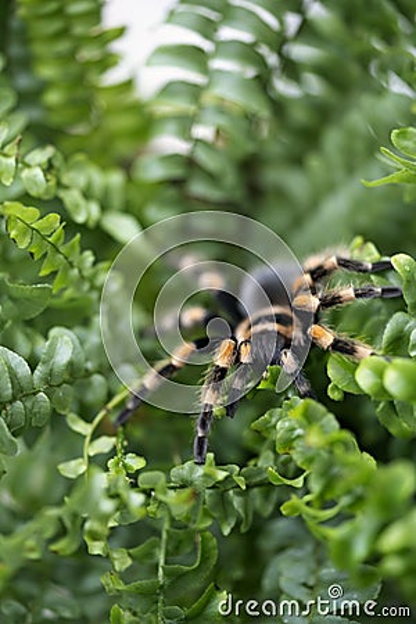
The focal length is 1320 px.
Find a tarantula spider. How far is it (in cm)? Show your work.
Position in the image: (266, 336)
Edges: (117, 425), (388, 261)
Span in pixels = √((388 − 117)² + (425 − 261)²) = 317 px
True span ≈ 12.5 cm
Depth = focal length × true span / span in pixels = 1320 × 12.5 / 317 = 52.1 cm
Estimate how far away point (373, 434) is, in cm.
59.0
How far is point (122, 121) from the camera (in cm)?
70.6
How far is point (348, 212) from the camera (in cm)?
65.3
